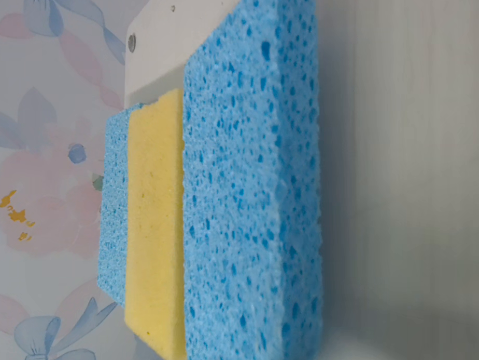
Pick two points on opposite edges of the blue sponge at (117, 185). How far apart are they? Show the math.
True size ≈ 12.3 cm
Edges: (108, 294), (124, 110)
Size in pixels = √((124 − 108)² + (294 − 110)²) = 185 px
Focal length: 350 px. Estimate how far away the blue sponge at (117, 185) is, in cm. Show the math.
Depth = focal length × true size ÷ size in pixels = 350 × 12.3 ÷ 185 = 23.3 cm
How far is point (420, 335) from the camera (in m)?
0.09
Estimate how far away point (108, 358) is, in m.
0.64
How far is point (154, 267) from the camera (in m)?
0.17
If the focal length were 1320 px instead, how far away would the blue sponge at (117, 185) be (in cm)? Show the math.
Depth = focal length × true size ÷ size in pixels = 1320 × 12.3 ÷ 185 = 87.8 cm
